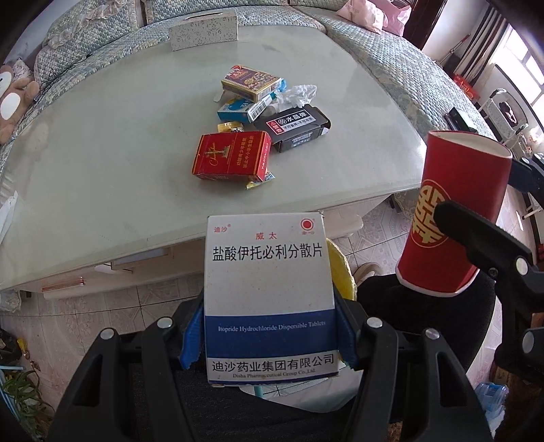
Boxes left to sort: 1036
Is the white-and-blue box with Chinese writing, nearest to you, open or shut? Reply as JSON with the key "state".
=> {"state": "shut"}
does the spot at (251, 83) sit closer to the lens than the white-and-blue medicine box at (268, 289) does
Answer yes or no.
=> no
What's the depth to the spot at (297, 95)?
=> 24.0 cm from the camera.
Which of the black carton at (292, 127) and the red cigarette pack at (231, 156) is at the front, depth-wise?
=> Should be the red cigarette pack.
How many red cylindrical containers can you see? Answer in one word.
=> One
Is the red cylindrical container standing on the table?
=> No, it isn't.
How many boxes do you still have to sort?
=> 1036 boxes
